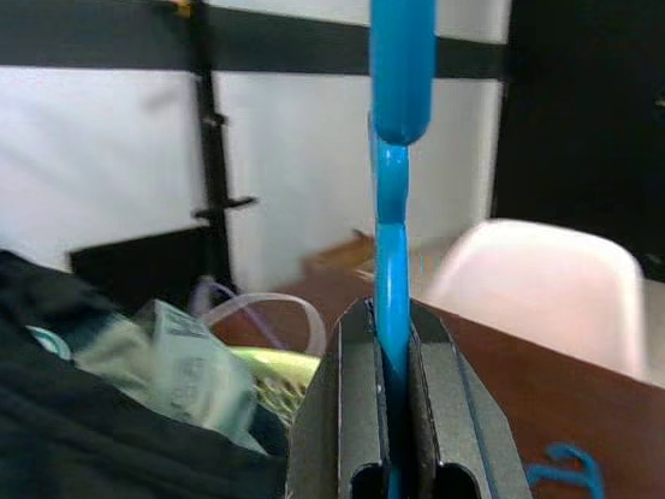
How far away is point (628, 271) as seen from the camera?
0.659m

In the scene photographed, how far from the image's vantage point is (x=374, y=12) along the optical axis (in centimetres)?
7.8

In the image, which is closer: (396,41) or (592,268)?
(396,41)

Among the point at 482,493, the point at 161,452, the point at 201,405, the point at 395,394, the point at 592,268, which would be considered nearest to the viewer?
the point at 482,493

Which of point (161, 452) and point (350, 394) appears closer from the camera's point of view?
point (350, 394)

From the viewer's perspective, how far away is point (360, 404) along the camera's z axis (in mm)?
73

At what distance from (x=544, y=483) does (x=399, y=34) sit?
16.19 inches

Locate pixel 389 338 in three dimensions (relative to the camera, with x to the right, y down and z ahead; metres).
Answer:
(0.010, 0.016, 0.087)

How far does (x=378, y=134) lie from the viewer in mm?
84

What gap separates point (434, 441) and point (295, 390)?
1.233 ft

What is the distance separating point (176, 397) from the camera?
1.100 ft

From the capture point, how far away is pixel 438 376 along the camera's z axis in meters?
0.077

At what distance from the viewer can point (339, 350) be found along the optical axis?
85 mm

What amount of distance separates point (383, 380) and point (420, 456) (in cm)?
1.3

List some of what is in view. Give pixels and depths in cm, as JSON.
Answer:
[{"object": "blue stem", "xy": [390, 209], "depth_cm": 8.7}]

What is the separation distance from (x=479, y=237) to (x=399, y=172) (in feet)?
2.410

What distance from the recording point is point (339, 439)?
6.9 cm

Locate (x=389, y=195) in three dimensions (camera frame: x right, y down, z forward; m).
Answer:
(0.010, -0.010, 0.087)
